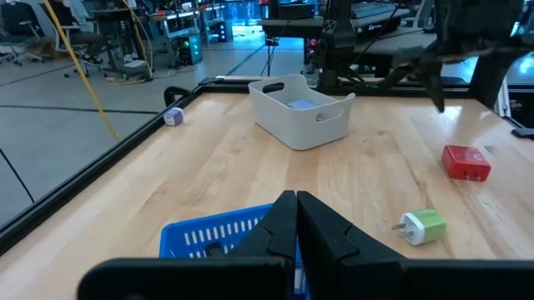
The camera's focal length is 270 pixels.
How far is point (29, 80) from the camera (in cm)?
434.0
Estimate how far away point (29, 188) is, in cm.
182.3
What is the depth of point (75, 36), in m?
3.659
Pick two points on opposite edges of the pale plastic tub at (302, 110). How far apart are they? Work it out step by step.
Physical size ≈ 19.7 cm
Edges: (252, 102), (348, 122)
Apparent size = sqrt((348 - 252)^2 + (122 - 102)^2) = 98 px
